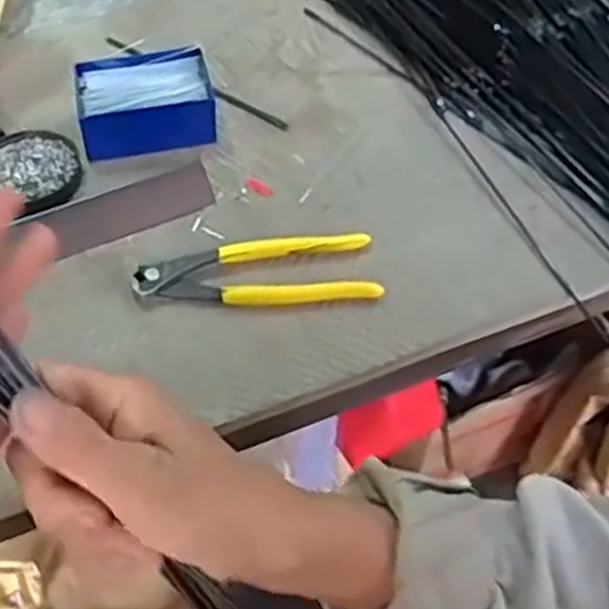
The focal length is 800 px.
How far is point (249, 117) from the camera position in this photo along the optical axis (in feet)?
2.210

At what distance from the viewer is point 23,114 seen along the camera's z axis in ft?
2.240

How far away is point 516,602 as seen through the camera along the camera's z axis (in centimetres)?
34.3

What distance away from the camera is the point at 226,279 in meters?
0.555

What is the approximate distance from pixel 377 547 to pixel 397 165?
376mm

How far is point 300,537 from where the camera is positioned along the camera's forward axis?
1.018ft

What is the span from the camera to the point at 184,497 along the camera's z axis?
0.290 metres

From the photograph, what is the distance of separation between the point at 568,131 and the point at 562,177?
0.040 m

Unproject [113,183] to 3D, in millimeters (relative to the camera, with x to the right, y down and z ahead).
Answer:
(-152, -96, 623)

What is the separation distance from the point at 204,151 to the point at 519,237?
0.247 m

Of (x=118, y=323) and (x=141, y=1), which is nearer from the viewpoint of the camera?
(x=118, y=323)

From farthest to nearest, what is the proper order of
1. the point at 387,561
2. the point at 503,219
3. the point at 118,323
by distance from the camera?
the point at 503,219 → the point at 118,323 → the point at 387,561

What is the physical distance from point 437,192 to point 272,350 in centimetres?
19.5

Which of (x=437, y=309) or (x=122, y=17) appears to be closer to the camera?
(x=437, y=309)

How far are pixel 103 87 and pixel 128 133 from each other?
0.182ft

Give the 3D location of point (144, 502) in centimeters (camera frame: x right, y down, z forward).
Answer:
(-5.6, 6.8, 28.5)

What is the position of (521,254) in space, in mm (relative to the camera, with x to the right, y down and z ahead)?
(148, -36, 581)

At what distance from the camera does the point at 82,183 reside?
624mm

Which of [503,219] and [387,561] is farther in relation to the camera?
[503,219]

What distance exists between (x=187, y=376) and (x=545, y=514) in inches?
8.93

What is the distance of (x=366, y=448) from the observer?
98.6 centimetres

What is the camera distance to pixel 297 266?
1.868 feet

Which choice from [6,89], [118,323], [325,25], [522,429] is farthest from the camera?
[522,429]
